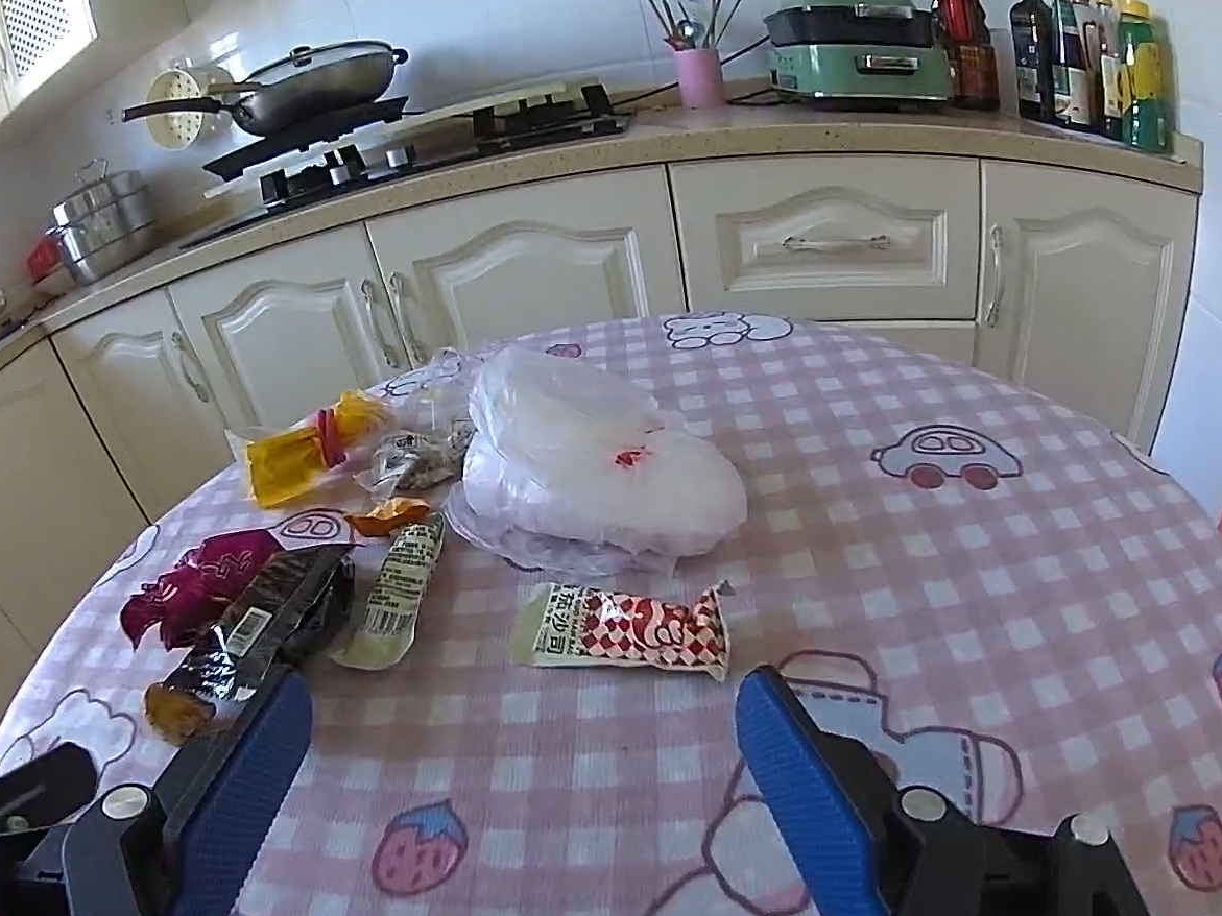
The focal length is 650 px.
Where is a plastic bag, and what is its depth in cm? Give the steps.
Location: (572, 453)
Endpoints: (476, 429), (744, 489)
Size in the image = sqrt((744 - 476)^2 + (489 - 429)^2) = 275 px
Actual size ≈ 9.6 cm
Depth = focal length * actual size / size in the image = 650 * 9.6 / 275 = 22.7 cm
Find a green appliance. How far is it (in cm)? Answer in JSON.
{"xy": [849, 43], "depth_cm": 59.4}
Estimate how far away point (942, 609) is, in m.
0.177
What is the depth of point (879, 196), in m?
0.612
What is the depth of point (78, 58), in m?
0.916
